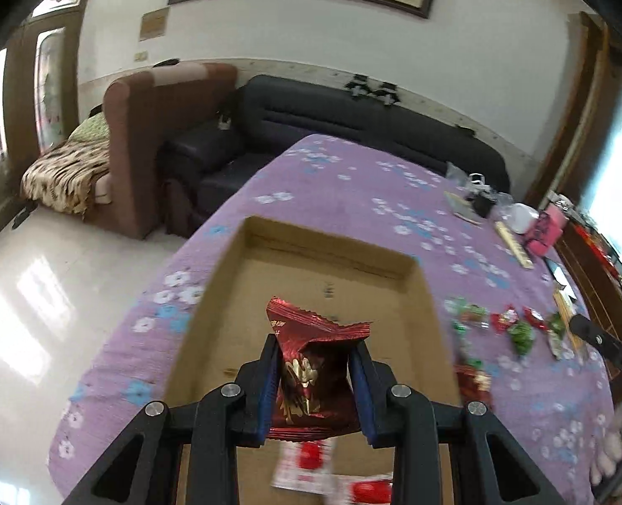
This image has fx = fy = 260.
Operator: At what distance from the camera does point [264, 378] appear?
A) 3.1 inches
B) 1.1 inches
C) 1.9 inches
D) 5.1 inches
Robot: A
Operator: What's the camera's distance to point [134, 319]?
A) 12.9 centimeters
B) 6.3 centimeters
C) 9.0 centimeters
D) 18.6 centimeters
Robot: D
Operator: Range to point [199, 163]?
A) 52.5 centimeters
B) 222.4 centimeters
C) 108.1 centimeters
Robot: C
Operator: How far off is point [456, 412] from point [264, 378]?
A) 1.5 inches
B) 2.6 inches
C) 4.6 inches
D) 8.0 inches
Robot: B
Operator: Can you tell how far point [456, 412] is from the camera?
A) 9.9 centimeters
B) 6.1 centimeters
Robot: B
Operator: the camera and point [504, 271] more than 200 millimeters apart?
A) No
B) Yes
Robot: B
